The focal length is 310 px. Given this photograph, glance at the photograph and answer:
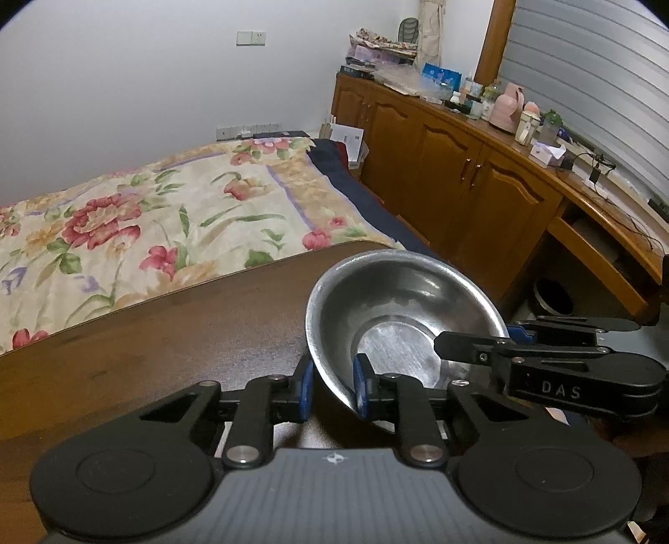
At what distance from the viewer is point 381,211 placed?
2.863 ft

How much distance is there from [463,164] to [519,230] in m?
0.347

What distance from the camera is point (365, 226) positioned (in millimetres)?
784

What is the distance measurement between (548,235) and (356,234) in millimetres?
715

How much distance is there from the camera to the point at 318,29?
131.4cm

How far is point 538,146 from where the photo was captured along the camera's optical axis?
0.889m

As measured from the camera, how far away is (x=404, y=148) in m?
1.353

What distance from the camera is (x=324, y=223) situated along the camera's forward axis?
0.770 m

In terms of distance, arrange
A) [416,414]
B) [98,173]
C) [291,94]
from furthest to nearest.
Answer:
[291,94] → [98,173] → [416,414]

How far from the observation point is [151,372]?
0.167 meters

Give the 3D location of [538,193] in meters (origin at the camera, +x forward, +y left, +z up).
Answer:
(0.879, -0.687, 0.341)

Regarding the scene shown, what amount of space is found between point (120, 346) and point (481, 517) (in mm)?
219

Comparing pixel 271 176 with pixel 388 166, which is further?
pixel 388 166

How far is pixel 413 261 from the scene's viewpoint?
0.217m

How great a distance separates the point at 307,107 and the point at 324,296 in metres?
1.896

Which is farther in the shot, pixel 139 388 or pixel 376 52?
pixel 376 52

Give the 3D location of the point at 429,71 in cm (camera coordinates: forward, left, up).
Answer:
(131.9, -48.5, 118.8)

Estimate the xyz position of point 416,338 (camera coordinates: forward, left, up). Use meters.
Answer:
(0.216, -0.055, -0.032)

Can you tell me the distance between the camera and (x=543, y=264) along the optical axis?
1.057 metres

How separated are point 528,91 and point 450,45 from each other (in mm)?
528

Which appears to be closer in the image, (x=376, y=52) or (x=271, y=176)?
(x=271, y=176)

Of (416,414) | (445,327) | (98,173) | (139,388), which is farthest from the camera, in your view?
(98,173)

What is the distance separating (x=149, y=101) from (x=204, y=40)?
42.6cm
